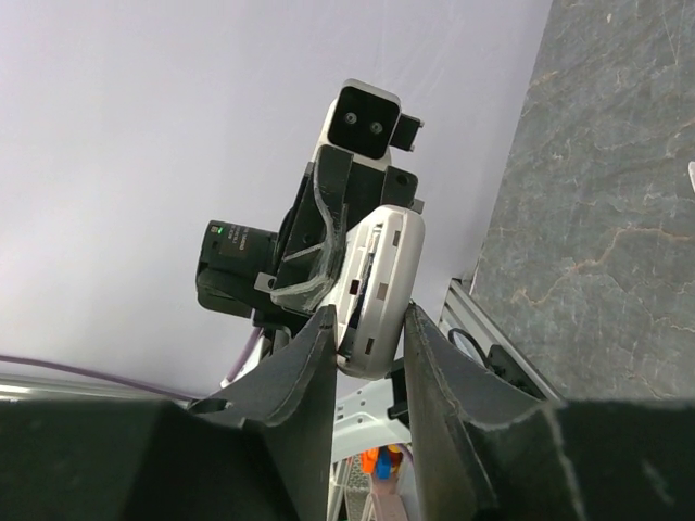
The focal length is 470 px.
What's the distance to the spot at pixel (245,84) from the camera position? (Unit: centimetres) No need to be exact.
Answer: About 67 centimetres
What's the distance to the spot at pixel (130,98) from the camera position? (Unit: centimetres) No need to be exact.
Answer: About 66 centimetres
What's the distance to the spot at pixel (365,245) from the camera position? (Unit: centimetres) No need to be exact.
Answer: About 15 centimetres
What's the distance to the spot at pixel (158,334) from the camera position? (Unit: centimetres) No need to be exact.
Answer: About 78 centimetres
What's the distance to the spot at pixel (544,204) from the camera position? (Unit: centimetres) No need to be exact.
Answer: About 54 centimetres
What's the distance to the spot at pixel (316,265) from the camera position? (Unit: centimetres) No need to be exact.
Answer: About 24 centimetres
